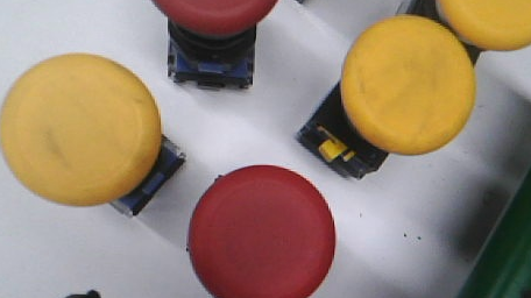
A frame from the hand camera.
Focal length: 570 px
After a left-right flip of the image, is the red button seen at (x=261, y=235) to the right or left of the yellow button seen at (x=409, y=76)? Answer in JSON.
Answer:
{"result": "right"}
If a detector's box slid from the yellow button seen at (x=409, y=76) onto the red button seen at (x=261, y=235) by mistake, did it slide right or left? Answer in JSON.
Answer:
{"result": "left"}
Trimming the image upward from its lower edge, which of the red button seen at (x=261, y=235) or the yellow button seen at (x=409, y=76) is the first to be trimmed off? Answer in JSON.
Answer:
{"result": "the red button"}
